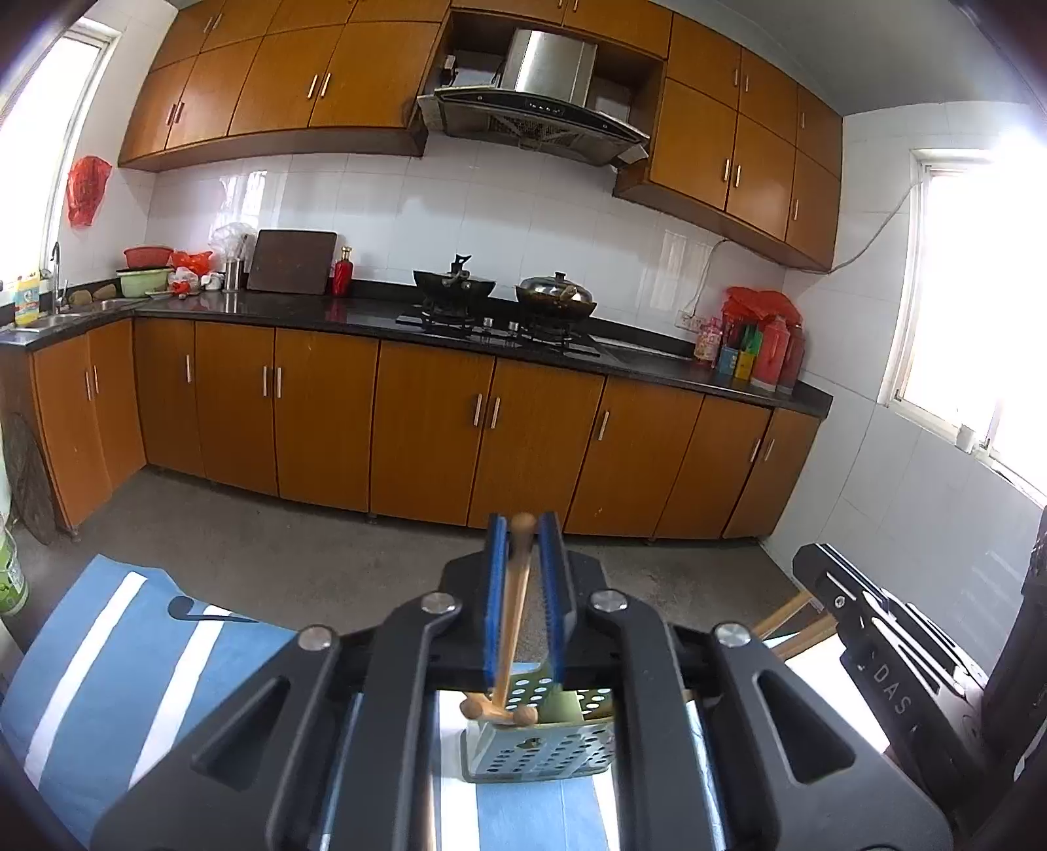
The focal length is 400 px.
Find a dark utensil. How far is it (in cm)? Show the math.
Position in the image: (547, 296)
Edge pixels: (528, 279), (584, 318)
Span in the image = √((584 - 528)² + (318 - 279)²) = 68 px
Real span ≈ 25.6 cm
Distance from the camera = focal length × real span / span in the image = 400 × 25.6 / 68 = 150.6 cm
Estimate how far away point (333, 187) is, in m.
1.43
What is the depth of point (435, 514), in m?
1.45
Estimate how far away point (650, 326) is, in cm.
184.5
